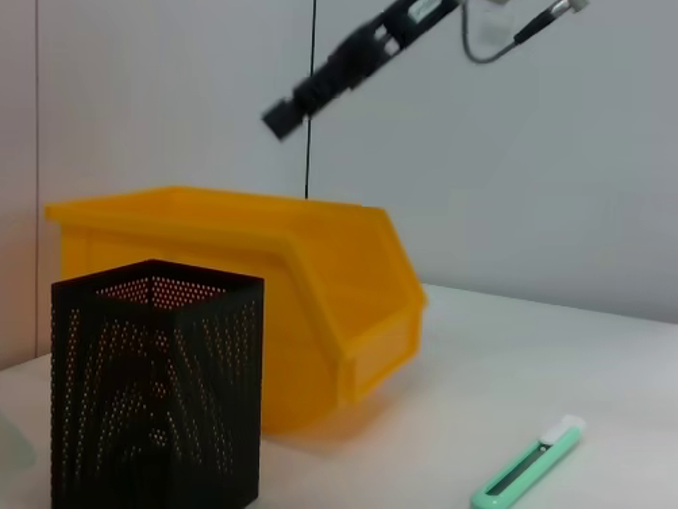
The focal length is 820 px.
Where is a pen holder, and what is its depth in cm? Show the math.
Pixel: (155, 393)
Endpoints: (51, 384), (261, 384)
Apparent size = 261 − 51 = 210 px
Physical size ≈ 9.6 cm
Depth = focal length × physical size / apparent size = 820 × 9.6 / 210 = 37.5 cm
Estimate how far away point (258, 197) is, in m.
0.604
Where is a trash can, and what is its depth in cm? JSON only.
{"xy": [303, 295], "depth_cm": 44.7}
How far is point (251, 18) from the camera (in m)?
0.808
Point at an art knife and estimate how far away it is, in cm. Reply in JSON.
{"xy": [530, 466], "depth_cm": 43.3}
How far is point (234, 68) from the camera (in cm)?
79.2
